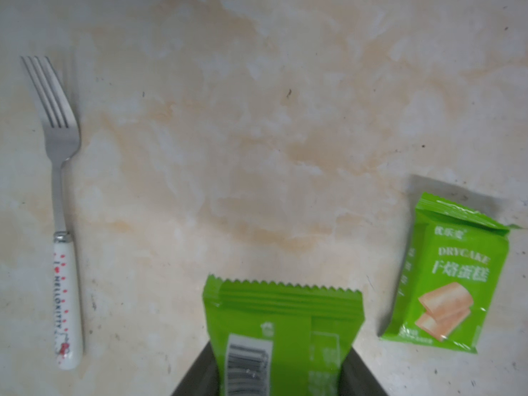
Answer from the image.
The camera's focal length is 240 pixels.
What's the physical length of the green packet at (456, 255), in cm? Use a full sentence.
End to end, the green packet at (456, 255) spans about 7.6 cm.
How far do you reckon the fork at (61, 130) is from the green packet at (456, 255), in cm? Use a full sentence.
The Euclidean distance from the fork at (61, 130) to the green packet at (456, 255) measures 23.9 cm.
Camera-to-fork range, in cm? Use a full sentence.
Looking through the camera, the fork is about 14.6 cm away.
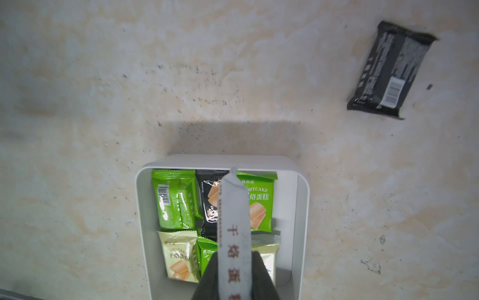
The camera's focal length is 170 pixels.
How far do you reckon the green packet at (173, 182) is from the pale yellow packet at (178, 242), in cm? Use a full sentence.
The Euclidean distance from the green packet at (173, 182) to the pale yellow packet at (178, 242) measures 7.3 cm.
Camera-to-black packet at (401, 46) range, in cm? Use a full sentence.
Looking through the camera, the black packet at (401, 46) is about 16.1 cm away.
